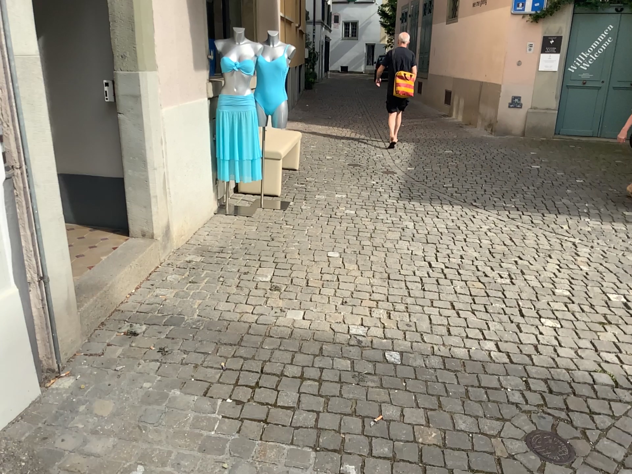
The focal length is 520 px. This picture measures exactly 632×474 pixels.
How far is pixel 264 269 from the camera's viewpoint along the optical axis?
3.62 meters

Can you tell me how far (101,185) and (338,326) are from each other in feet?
6.50

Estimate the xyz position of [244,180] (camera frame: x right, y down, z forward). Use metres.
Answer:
(-0.59, -0.51, 4.69)

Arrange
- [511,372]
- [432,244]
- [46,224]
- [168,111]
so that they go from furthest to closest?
[432,244], [168,111], [511,372], [46,224]

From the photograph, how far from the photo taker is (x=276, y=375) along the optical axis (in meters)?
2.45

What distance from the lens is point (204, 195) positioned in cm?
440

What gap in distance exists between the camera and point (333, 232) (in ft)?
14.7

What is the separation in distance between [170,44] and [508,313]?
281cm

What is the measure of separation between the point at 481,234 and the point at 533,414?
8.27 ft

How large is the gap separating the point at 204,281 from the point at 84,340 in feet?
3.02

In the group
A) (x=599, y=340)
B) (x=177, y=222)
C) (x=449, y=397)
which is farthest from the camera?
(x=177, y=222)

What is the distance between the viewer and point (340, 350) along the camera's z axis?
106 inches

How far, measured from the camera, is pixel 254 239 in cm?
415

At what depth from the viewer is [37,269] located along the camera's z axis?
2.17m

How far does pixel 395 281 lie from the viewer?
3561 mm

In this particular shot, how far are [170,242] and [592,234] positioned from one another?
3807mm

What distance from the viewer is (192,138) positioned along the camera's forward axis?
4047 mm

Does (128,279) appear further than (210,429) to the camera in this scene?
Yes

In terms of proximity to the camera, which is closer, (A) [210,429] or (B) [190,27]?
(A) [210,429]

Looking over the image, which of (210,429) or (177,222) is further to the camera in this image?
(177,222)

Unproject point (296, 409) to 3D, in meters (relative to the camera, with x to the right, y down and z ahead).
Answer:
(-0.06, 0.73, 2.23)

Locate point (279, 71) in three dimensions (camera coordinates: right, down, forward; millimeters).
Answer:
(-293, -1527, 4836)

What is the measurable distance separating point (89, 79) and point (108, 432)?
2.39 meters
